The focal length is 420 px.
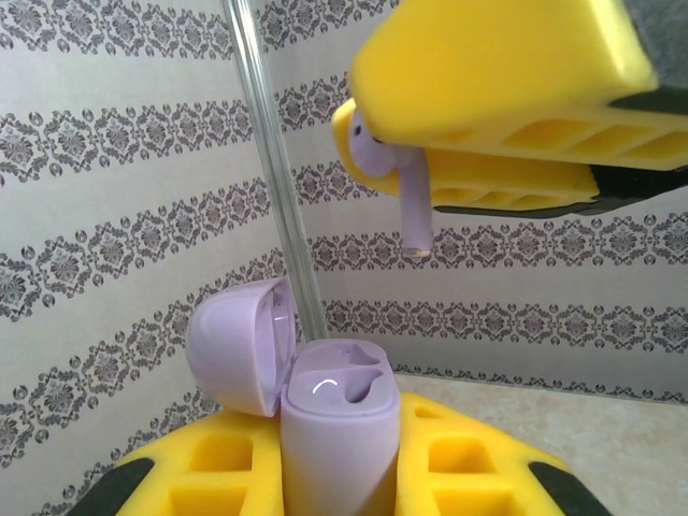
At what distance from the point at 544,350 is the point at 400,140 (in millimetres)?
702

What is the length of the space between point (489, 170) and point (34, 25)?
0.574 m

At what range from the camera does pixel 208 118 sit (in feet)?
2.185

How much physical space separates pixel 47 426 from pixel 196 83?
0.504 meters

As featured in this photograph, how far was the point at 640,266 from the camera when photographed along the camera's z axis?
56.6 cm

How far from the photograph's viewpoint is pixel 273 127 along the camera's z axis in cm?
75.4

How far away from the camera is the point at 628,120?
2.38 inches

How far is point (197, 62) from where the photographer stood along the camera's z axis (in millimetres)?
652

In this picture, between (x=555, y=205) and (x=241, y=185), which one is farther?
(x=241, y=185)

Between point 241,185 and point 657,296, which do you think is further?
point 241,185

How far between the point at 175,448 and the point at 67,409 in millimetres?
517

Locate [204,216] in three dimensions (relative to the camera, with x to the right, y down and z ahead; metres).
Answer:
(-0.205, -0.070, 0.657)

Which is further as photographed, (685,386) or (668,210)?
(685,386)

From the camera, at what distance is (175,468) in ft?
0.199

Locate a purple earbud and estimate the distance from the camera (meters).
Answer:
(415, 199), 0.083 meters

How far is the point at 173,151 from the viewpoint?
0.610 m

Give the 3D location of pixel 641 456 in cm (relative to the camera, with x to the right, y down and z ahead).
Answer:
(35.0, 22.4, 48.1)

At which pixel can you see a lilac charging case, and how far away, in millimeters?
[335,413], 63 millimeters

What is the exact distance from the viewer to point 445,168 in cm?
8.6
